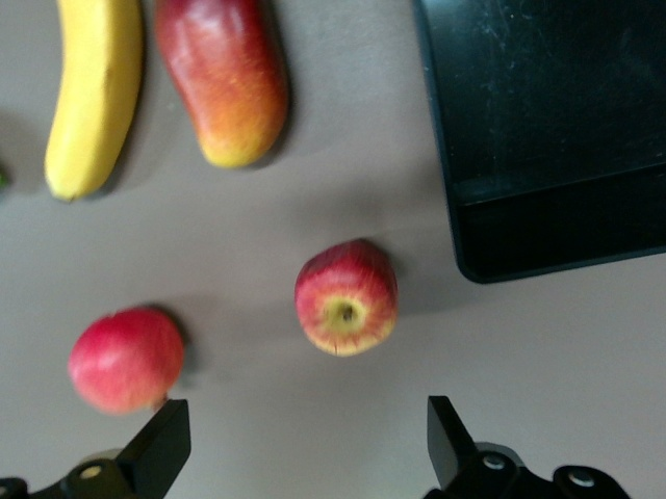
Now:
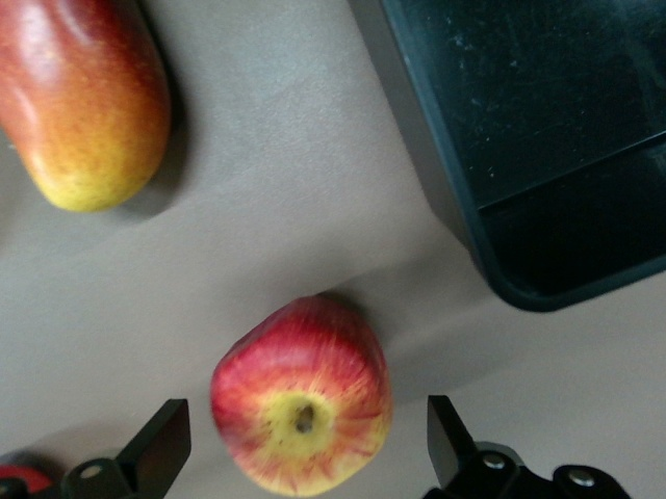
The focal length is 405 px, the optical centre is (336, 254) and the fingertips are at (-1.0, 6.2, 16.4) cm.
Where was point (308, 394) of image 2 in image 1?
[353, 300]
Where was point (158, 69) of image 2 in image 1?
[286, 80]
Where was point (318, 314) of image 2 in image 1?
[365, 257]
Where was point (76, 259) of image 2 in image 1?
[208, 189]
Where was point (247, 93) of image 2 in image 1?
[336, 94]
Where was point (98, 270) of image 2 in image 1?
[221, 199]
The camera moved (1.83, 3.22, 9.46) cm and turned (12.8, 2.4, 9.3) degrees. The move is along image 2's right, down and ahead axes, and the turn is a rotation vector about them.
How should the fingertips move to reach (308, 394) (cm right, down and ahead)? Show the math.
In image 1: (353, 300)
Lens distortion: small
Corrected for the turn = (353, 300) rotated by (-12.8, -2.4, -9.3) degrees = (352, 393)
Shift in x = 352 - 308 = 44 px
Pixels from centre = 352 - 336 = 16 px
Depth = (focal length * move right - pixels from centre * move ahead) / shift = (405 * 1.83 - 16 * 9.46) / 44 = (741.15 - 151.36) / 44 = 589.79 / 44 = 13.4 cm
Right of the camera = (x - centre x) * depth / focal length = (308 - 336) * 13.4 / 405 = -0.9 cm
Down from the camera = (y - centre y) * depth / focal length = (394 - 254) * 13.4 / 405 = 4.6 cm
Offset = (right, down, depth) - fingertips = (-0.9, 4.6, 13.4) - (-1.0, 6.2, 16.4) = (0.1, -1.6, -3.0) cm
Would closing now pinch that exact spot? maybe
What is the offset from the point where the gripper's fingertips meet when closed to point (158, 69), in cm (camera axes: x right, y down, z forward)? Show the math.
In image 1: (286, 80)
Lens distortion: small
Corrected for the turn = (286, 80) rotated by (-12.8, -2.4, -9.3) degrees = (254, 189)
Shift in y = 189 - 69 = 120 px
Pixels from centre = 189 - 254 = -65 px
Depth = (focal length * move down - pixels from centre * move ahead) / shift = (405 * 3.22 - (-65) * 9.46) / 120 = (1304.1 - (-614.9)) / 120 = 1919 / 120 = 16.0 cm
Right of the camera = (x - centre x) * depth / focal length = (158 - 336) * 16.0 / 405 = -7.0 cm
Down from the camera = (y - centre y) * depth / focal length = (69 - 254) * 16.0 / 405 = -7.3 cm
Offset = (right, down, depth) - fingertips = (-7.0, -7.3, 16.0) - (-1.0, 6.2, 16.4) = (-6.0, -13.5, -0.4) cm
Would closing now pinch that exact spot? no
